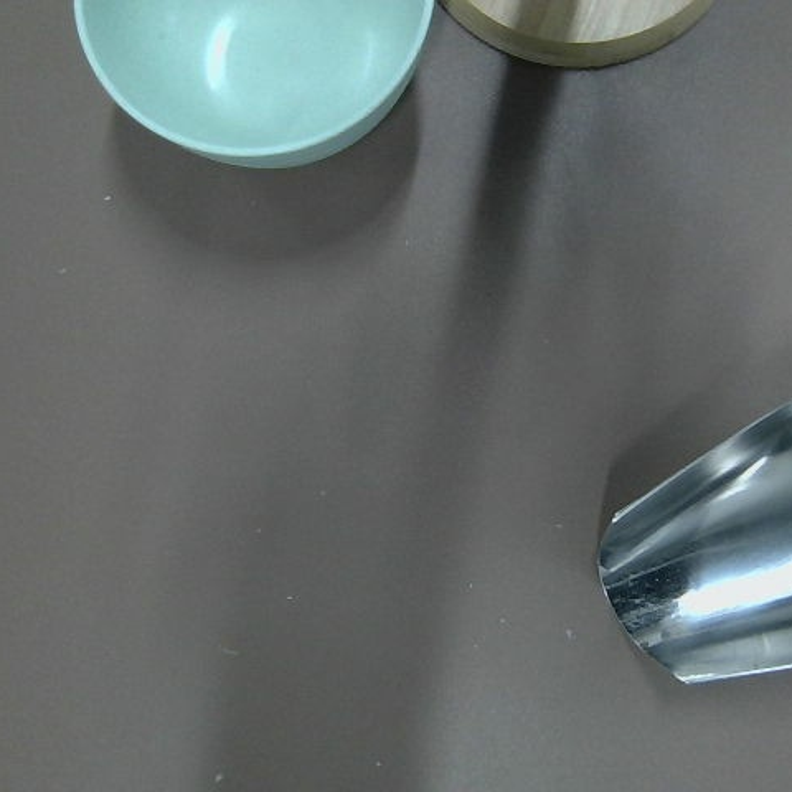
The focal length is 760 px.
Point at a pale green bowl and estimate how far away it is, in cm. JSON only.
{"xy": [258, 83], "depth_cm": 33.6}
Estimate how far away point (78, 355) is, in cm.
32.8
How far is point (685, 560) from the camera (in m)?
0.304
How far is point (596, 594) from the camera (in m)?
0.316
